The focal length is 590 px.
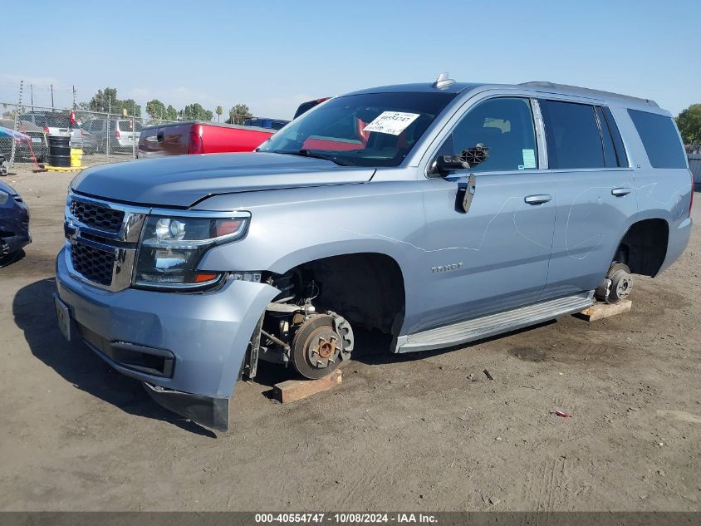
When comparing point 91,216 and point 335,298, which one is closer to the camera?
point 91,216

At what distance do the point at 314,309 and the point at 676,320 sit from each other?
164 inches

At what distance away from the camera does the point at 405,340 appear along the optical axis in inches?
147

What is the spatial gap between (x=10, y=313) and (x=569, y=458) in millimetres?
4270

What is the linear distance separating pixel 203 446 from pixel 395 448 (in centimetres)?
101

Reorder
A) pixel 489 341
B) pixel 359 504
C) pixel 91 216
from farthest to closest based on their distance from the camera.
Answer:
1. pixel 489 341
2. pixel 91 216
3. pixel 359 504

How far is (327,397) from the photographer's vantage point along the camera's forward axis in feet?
12.1

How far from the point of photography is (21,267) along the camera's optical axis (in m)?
6.13

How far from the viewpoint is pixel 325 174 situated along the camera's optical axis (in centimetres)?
328

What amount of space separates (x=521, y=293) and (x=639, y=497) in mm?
1782

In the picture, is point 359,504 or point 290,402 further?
point 290,402

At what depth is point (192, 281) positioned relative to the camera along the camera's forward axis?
9.26 ft

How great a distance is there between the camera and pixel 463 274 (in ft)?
12.6

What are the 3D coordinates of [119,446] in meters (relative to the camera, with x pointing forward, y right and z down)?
(2.99, -1.18, 0.93)

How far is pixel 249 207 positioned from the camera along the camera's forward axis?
9.42 feet

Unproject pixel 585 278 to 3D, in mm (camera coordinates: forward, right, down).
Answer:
(4865, 1939, 130)

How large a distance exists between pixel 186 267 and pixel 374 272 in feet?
4.16

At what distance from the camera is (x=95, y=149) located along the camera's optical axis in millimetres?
24305

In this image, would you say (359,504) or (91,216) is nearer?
(359,504)

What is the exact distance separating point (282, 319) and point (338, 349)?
42 cm

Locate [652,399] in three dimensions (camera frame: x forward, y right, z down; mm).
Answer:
(3943, 2022, 912)

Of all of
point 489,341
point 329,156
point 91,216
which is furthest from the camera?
point 489,341

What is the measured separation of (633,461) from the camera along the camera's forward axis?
3.13 m
